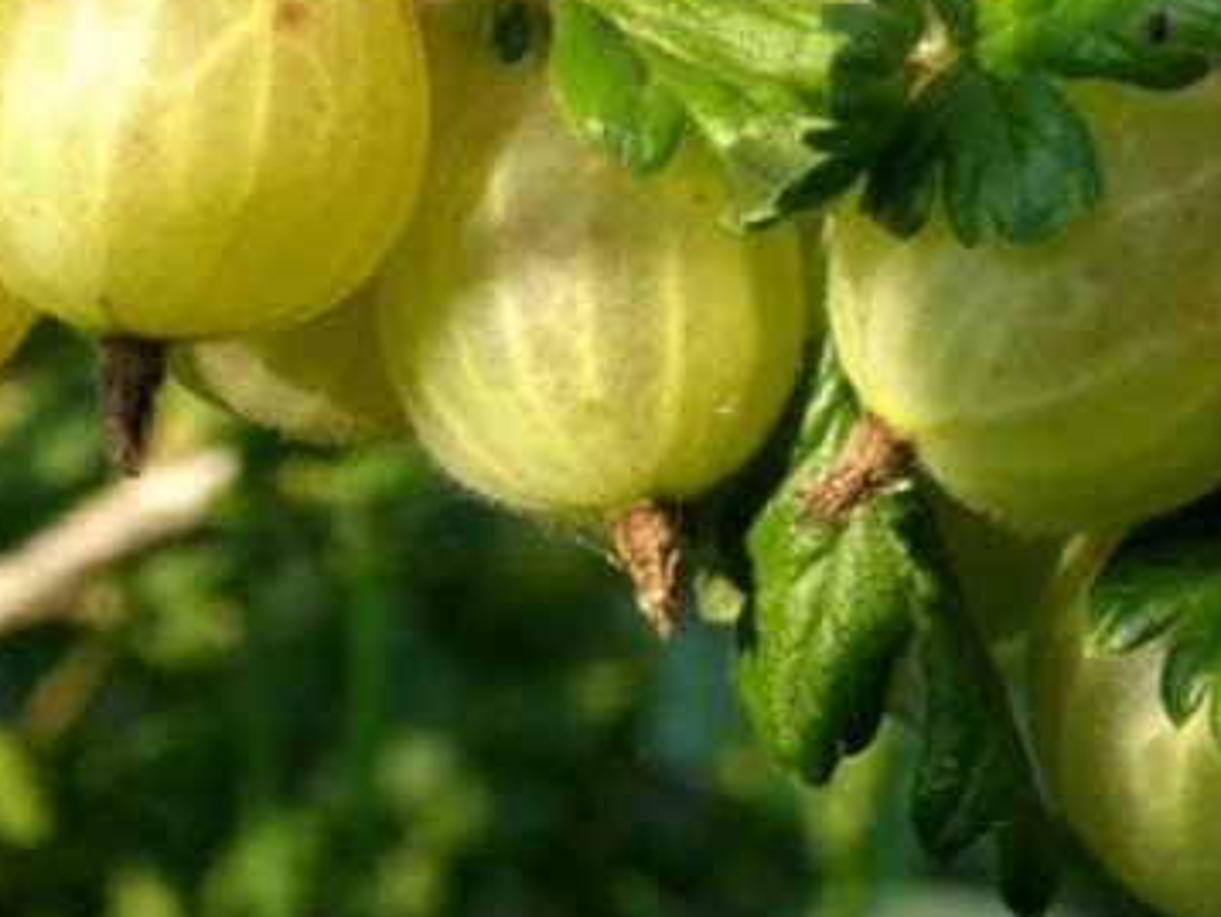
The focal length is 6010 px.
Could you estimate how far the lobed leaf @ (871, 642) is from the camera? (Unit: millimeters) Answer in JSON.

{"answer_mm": 228}

